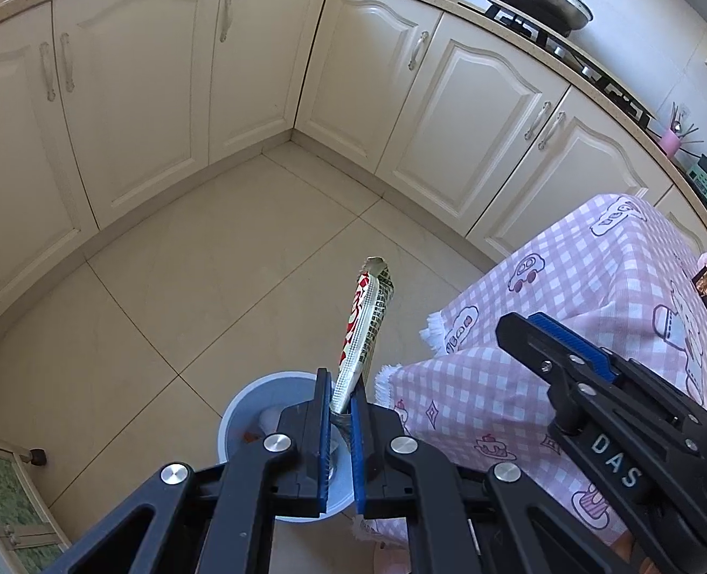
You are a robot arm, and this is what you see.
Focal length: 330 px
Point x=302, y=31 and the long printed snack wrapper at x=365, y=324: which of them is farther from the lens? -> point x=302, y=31
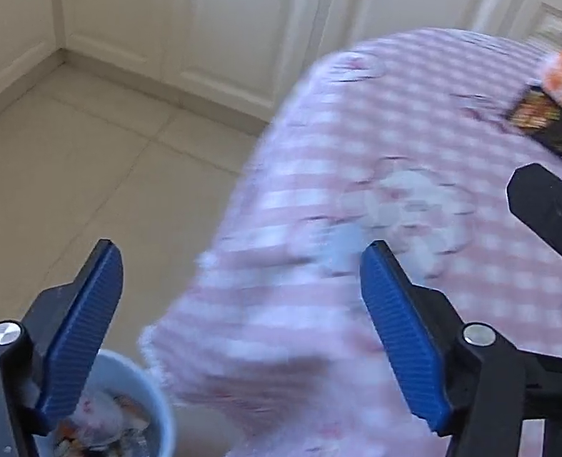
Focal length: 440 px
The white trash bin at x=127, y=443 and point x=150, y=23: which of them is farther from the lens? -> point x=150, y=23
